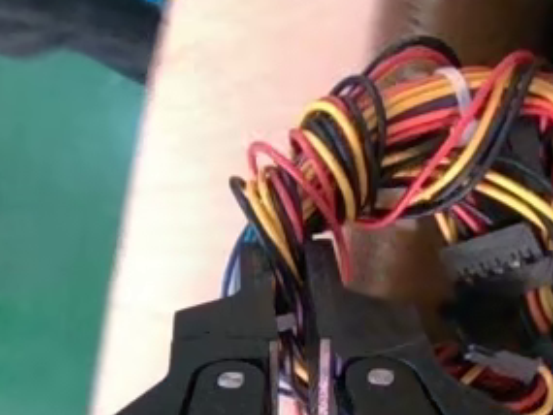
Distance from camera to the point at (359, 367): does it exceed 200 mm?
No
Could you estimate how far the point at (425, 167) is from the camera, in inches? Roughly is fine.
7
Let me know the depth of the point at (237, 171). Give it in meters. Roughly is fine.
0.25
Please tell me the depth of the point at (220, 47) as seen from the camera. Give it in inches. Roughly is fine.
11
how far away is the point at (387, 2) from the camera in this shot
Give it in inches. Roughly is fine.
9
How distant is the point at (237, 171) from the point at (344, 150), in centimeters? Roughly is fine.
9
